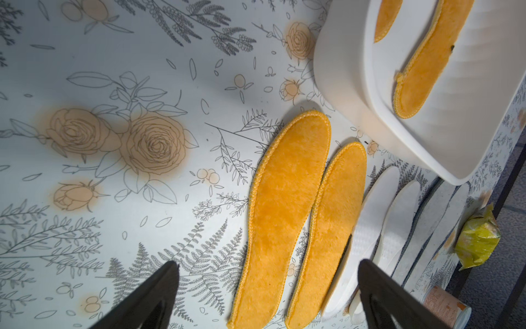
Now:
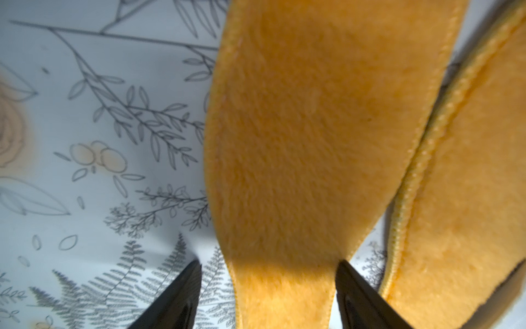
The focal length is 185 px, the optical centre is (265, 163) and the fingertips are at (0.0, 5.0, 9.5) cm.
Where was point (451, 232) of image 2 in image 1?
[329, 220]
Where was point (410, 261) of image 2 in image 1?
[317, 234]
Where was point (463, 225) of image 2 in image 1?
[332, 217]
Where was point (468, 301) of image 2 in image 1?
[336, 256]
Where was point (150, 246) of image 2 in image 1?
[208, 226]
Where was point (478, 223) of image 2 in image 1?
[336, 216]
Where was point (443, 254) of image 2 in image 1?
[327, 231]
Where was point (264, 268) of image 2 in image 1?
[265, 237]
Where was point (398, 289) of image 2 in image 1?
[313, 250]
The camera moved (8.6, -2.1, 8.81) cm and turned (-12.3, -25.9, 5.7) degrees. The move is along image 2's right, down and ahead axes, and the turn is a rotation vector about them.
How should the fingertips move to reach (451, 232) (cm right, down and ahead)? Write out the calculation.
In image 1: (329, 220)
Lens distortion: small
Without the rotation = (329, 220) rotated by (12.3, 25.9, -5.7) degrees = (449, 176)
Parallax in y = 176 - 232 = -56 px
Pixels from centre = 176 - 163 = 13 px
Depth = (focal length * move down - pixels from centre * move ahead) / parallax = (185 * (-2.1) - 13 * 8.81) / (-56) = (-388.5 - 114.53) / (-56) = -503.03 / (-56) = 9.0 cm
Right of the camera ≈ 9.0 cm
Down from the camera ≈ 3.2 cm
From the fingertips = (right, down, depth) - fingertips = (9.0, 3.2, 9.0) - (0.0, 5.0, 9.5) = (9.0, -1.8, -0.5) cm
Between the fingers? no
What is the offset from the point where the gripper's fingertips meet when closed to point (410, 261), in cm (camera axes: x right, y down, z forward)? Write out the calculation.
In image 1: (317, 234)
Lens distortion: small
Without the rotation = (317, 234) rotated by (12.3, 25.9, -5.7) degrees = (429, 193)
Parallax in y = 193 - 261 = -68 px
Pixels from centre = 193 - 163 = 30 px
Depth = (focal length * move down - pixels from centre * move ahead) / parallax = (185 * (-2.1) - 30 * 8.81) / (-68) = (-388.5 - 264.3) / (-68) = -652.8 / (-68) = 9.6 cm
Right of the camera ≈ 7.5 cm
Down from the camera ≈ 4.8 cm
From the fingertips = (right, down, depth) - fingertips = (7.5, 4.8, 9.6) - (0.0, 5.0, 9.5) = (7.5, -0.2, 0.1) cm
Between the fingers? no
